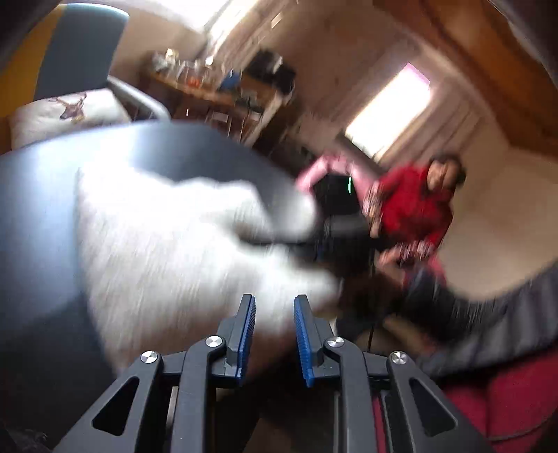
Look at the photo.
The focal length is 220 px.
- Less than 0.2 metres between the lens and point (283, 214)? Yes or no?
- No
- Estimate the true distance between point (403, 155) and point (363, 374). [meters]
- Around 3.41 metres
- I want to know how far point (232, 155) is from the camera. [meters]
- Around 0.58 metres
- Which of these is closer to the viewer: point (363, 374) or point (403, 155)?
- Point (363, 374)
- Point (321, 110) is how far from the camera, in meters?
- Around 2.49 metres
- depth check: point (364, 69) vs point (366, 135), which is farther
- Point (366, 135)
